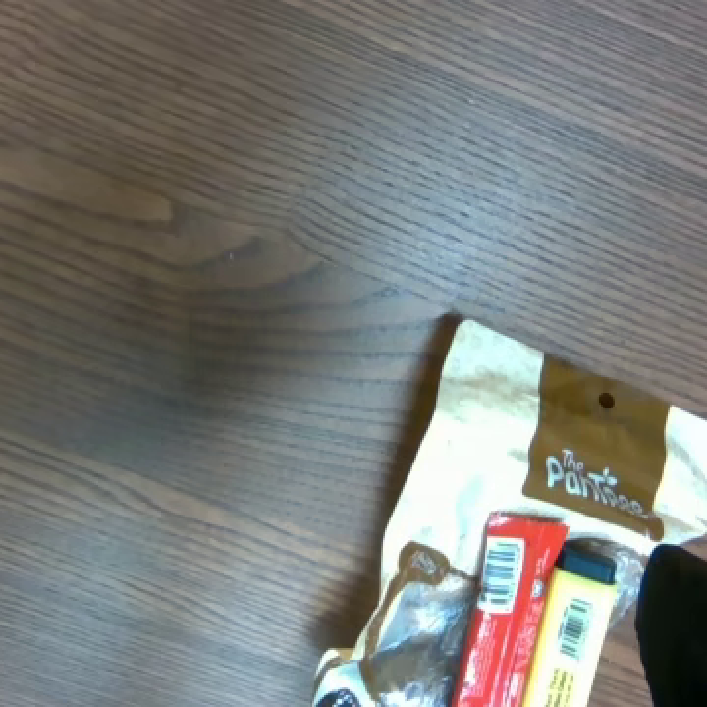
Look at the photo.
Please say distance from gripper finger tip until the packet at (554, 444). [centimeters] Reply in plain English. The packet at (554, 444) sits 20.1 centimeters from the gripper's fingertips.
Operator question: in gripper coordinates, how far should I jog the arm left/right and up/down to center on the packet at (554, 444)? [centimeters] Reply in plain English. To line the gripper up with the packet at (554, 444) in its own frame, it should move 11.0 centimeters to the right and 7.7 centimeters down.
